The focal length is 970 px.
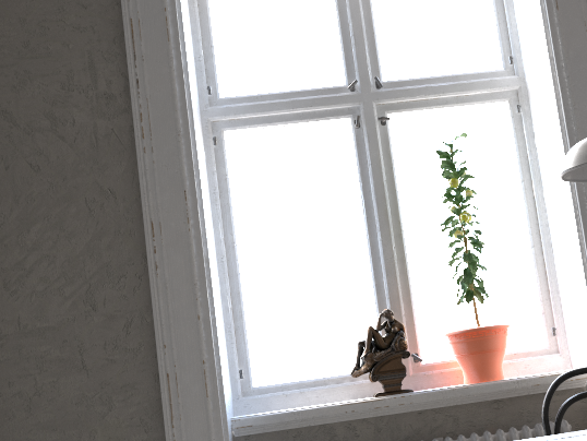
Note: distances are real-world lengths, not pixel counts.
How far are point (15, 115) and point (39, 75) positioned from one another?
0.54 ft

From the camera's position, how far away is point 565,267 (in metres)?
3.69

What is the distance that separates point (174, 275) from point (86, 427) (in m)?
0.59

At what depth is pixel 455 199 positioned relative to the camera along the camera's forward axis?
3.76 metres

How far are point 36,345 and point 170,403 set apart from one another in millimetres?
505

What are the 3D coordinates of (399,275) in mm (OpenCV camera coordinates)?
(428, 222, 3865)

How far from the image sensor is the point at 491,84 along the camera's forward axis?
13.0 feet

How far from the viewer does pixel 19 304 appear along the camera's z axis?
3463 millimetres

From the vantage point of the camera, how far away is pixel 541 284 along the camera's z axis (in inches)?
152

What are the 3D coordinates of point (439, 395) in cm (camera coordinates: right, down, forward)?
(54, 65, 355)

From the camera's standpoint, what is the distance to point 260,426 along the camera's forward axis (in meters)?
3.55

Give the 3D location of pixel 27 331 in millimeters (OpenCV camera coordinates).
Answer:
(-908, 383, 3448)

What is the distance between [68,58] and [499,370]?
196 centimetres

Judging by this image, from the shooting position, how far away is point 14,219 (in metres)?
3.51

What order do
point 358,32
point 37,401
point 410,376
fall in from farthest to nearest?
point 358,32 > point 410,376 > point 37,401

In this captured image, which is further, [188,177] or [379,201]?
[379,201]

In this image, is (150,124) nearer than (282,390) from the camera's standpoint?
Yes

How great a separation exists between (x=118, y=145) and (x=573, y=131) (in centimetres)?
167

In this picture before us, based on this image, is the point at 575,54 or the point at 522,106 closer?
the point at 575,54

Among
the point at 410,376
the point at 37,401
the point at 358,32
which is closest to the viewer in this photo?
the point at 37,401

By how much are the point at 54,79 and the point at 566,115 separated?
6.16 ft

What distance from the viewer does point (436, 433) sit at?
358 cm

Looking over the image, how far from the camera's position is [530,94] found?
3.91 meters
